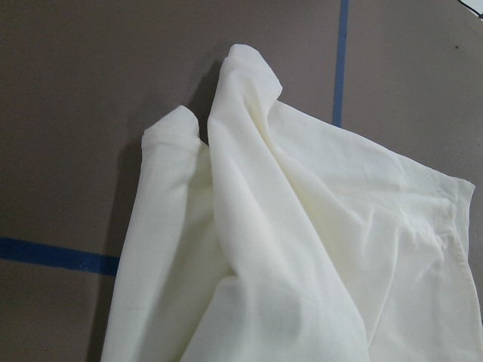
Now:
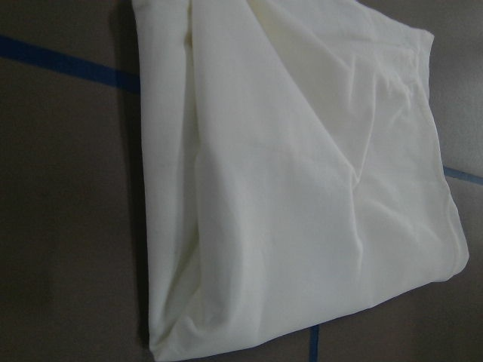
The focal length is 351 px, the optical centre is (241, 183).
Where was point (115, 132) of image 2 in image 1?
[66, 325]
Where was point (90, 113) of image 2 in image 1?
[40, 305]
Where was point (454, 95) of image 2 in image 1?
out of view
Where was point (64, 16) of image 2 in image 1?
[30, 200]
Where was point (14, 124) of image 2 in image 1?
out of view
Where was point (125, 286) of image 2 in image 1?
out of view
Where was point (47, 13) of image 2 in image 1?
[12, 199]
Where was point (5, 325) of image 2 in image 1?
out of view
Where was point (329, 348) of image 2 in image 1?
out of view
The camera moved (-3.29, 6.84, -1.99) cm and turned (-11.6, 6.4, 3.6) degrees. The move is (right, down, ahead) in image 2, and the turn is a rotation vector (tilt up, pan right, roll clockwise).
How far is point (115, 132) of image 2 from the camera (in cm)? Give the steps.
In image 1: (66, 325)
Lens distortion: small
Without the rotation = (66, 325) rotated by (11.6, -6.4, -3.6) degrees = (34, 265)
Shift in y = 265 - 132 = 133 px
Pixels from centre = 265 - 183 = 82 px
Depth = (focal length · move down - pixels from centre · move ahead) / shift = (351 · 6.84 - 82 · (-1.99)) / 133 = (2400.84 - (-163.18)) / 133 = 2564.02 / 133 = 19.3 cm
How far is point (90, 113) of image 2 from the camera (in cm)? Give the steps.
In image 1: (40, 305)
Lens distortion: small
Without the rotation = (40, 305) rotated by (11.6, -6.4, -3.6) degrees = (3, 249)
Shift in y = 249 - 113 = 136 px
Pixels from centre = 249 - 183 = 66 px
Depth = (focal length · move down - pixels from centre · move ahead) / shift = (351 · 6.84 - 66 · (-1.99)) / 136 = (2400.84 - (-131.34)) / 136 = 2532.18 / 136 = 18.6 cm
